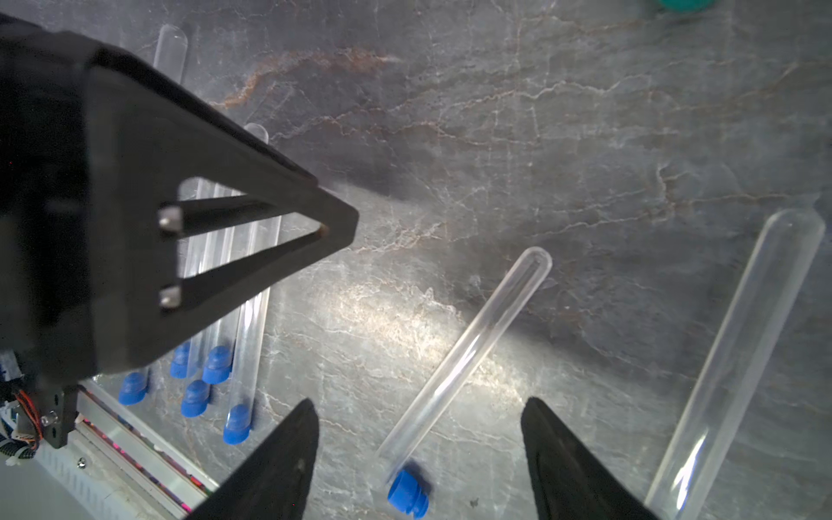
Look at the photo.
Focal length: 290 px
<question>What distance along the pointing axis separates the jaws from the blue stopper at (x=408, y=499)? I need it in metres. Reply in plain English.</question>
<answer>0.022 m ahead.</answer>
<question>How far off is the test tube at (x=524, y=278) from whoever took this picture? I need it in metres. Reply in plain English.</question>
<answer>Roughly 0.139 m.</answer>
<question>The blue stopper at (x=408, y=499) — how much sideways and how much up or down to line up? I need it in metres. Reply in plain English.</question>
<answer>Jog 0.006 m left and 0.093 m down.</answer>
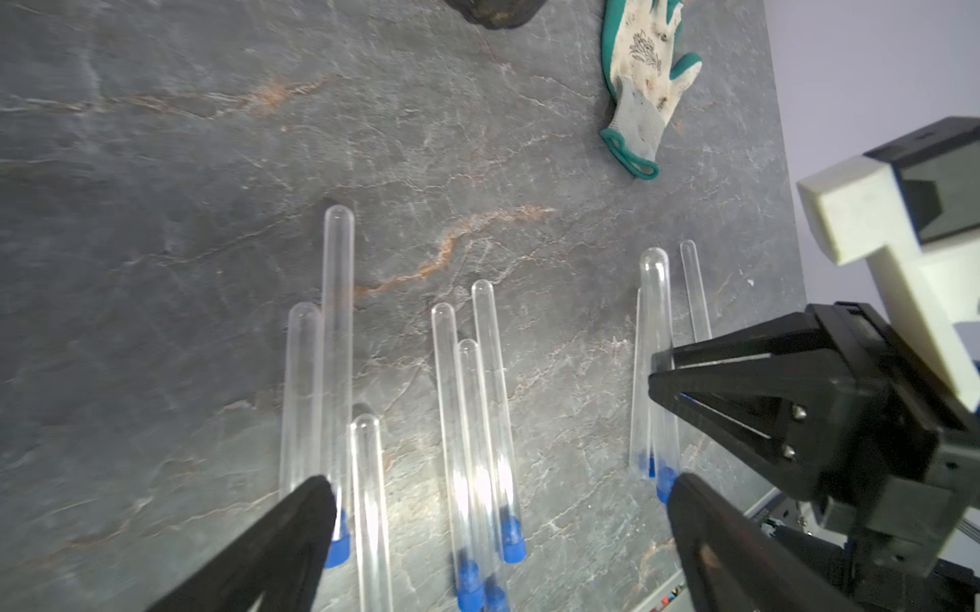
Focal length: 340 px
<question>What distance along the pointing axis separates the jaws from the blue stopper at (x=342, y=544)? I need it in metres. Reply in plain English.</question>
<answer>0.031 m ahead.</answer>
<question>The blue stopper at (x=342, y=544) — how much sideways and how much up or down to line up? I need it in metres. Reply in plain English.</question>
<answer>Jog 0.070 m left and 0.076 m down.</answer>
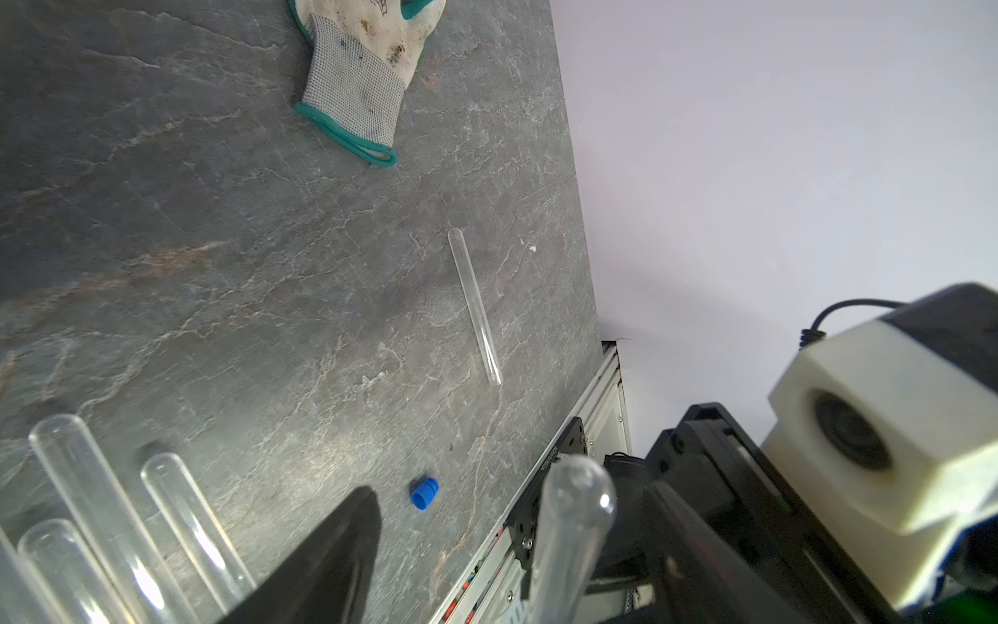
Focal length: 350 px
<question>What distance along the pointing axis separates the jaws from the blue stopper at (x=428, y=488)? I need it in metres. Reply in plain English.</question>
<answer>0.120 m ahead.</answer>
